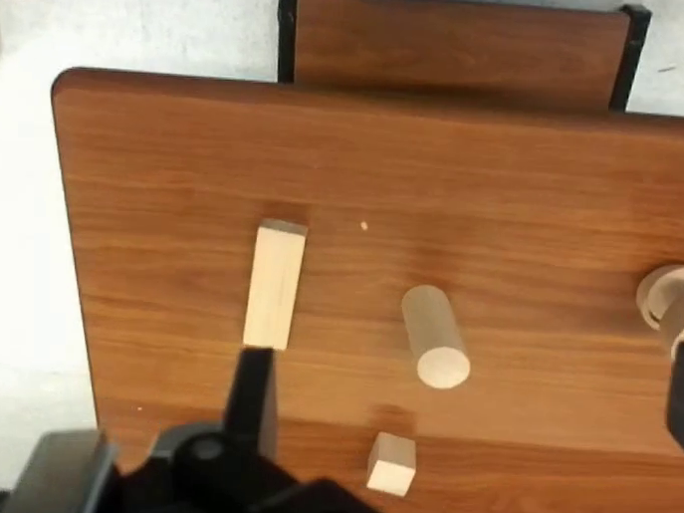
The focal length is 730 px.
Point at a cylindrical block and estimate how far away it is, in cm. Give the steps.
Pixel: (443, 365)
Edge pixels: (410, 344), (458, 329)
Size in pixels = √((458 − 410)² + (344 − 329)²) = 50 px
Real size ≈ 3.0 cm
Depth = focal length × real size ÷ size in pixels = 730 × 3.0 ÷ 50 = 43.8 cm
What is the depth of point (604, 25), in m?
1.040
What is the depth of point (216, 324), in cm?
50.3
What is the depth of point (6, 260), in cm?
138.6
